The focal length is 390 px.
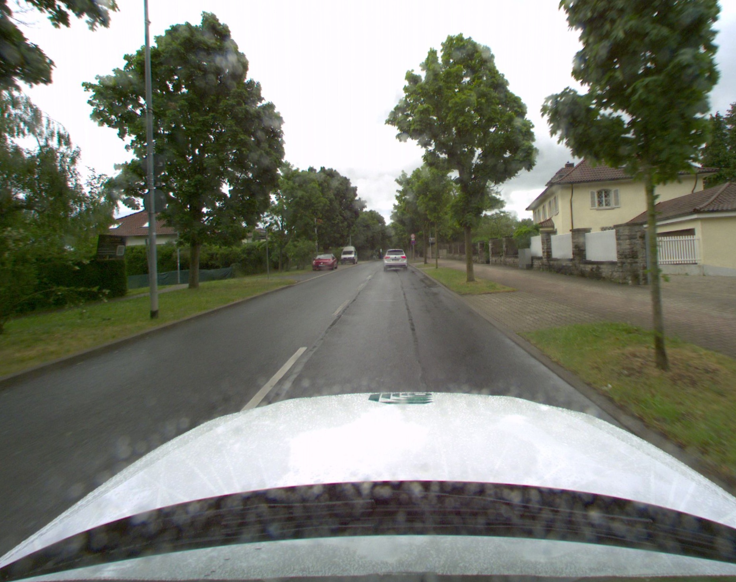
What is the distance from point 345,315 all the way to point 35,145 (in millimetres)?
13563

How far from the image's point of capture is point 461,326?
7.14m

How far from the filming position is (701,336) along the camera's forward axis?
5.12m

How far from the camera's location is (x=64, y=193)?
1485cm

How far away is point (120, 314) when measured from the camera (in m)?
10.5

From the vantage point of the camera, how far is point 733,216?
18.2 meters

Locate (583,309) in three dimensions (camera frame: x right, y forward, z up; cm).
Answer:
(442, 768, -37)

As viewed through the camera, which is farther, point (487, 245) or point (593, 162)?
point (487, 245)

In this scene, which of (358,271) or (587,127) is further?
(358,271)

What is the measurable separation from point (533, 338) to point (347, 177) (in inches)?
2073

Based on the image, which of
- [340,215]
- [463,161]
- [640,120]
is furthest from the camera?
[340,215]

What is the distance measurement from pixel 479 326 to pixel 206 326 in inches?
217

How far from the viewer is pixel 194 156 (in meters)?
17.2

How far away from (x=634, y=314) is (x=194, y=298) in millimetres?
11821

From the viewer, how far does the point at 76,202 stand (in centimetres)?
1530

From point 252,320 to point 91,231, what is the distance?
38.6 ft

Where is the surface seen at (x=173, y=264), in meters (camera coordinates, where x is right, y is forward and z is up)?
(-15.98, 33.16, 2.31)

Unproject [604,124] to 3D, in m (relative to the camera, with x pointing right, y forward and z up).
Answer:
(2.82, 4.20, 1.95)

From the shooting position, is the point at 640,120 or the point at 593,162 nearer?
the point at 640,120

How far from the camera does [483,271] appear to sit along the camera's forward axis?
65.0 ft

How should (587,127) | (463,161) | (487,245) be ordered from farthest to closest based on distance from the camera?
(487,245) > (463,161) > (587,127)

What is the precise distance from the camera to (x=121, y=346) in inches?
266

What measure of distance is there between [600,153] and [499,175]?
956cm
